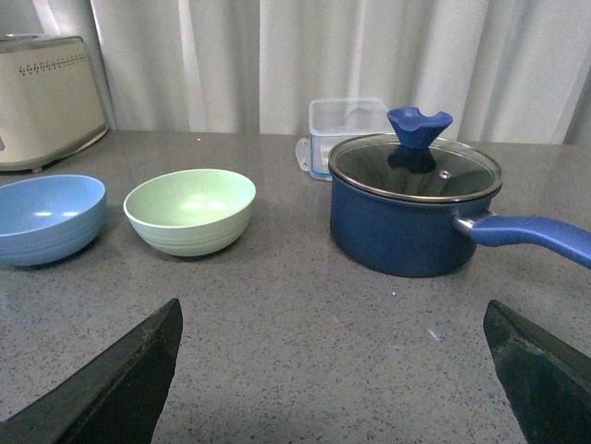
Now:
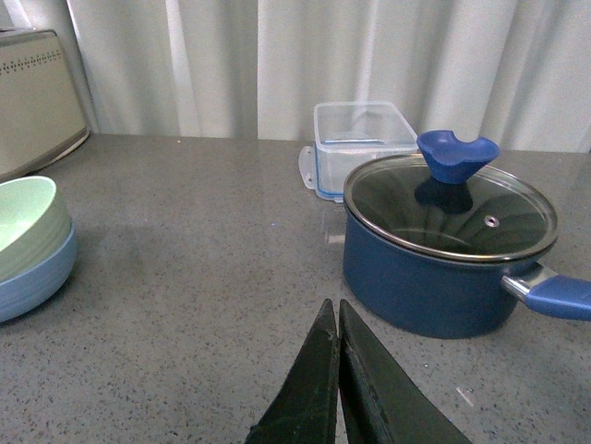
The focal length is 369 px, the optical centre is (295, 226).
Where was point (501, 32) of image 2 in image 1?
[475, 36]
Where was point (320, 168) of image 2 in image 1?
[314, 152]
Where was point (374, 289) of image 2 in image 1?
[353, 236]
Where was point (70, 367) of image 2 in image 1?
[103, 296]
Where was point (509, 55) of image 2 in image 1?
[484, 57]
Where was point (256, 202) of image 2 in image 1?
[257, 182]
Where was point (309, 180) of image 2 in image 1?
[304, 164]
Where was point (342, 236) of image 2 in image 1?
[331, 206]
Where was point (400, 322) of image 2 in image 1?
[375, 264]
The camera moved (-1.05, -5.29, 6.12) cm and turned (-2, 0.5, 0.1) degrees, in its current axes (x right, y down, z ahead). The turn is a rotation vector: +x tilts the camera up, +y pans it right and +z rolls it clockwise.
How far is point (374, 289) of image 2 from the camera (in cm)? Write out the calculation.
In image 1: (353, 236)
Lens distortion: small
With the camera's turn undone = (353, 236) rotated by (2, -0.5, -0.1) degrees = (350, 223)
Shift in y = 223 - 289 = -66 px
Pixels from centre = 223 - 226 = -3 px
Depth = (focal length × move down - pixels from centre × move ahead) / shift = (369 × (-5.29) - (-3) × 6.12) / (-66) = (-1952.01 - (-18.36)) / (-66) = -1933.65 / (-66) = 29.3 cm
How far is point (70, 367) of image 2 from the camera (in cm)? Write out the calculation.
In image 1: (103, 296)
Lens distortion: small
With the camera's turn undone = (103, 296) rotated by (2, -0.5, -0.1) degrees = (100, 283)
Shift in y = 283 - 367 = -84 px
Pixels from centre = 283 - 226 = 57 px
Depth = (focal length × move down - pixels from centre × move ahead) / shift = (369 × (-5.29) - 57 × 6.12) / (-84) = (-1952.01 - 348.84) / (-84) = -2300.85 / (-84) = 27.4 cm
